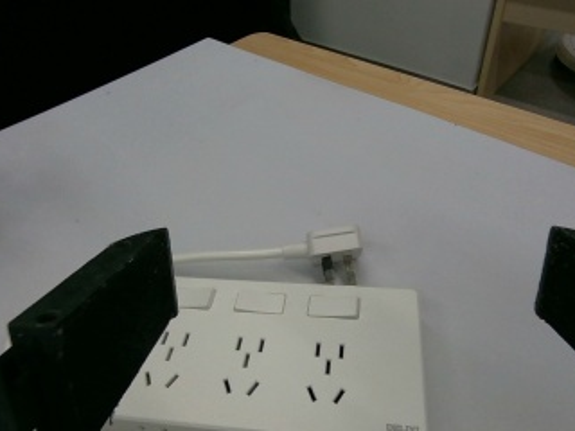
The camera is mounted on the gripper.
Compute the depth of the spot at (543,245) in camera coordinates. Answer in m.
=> Estimated at 0.261 m.
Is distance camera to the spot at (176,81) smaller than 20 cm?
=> Nope
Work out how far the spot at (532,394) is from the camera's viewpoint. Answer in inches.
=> Close to 7.8 in.
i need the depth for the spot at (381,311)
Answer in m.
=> The camera is 0.218 m from the spot at (381,311).
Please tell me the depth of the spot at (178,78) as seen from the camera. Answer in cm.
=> I'd estimate 51.1 cm.
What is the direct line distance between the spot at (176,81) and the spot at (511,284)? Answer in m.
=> The distance is about 0.441 m.
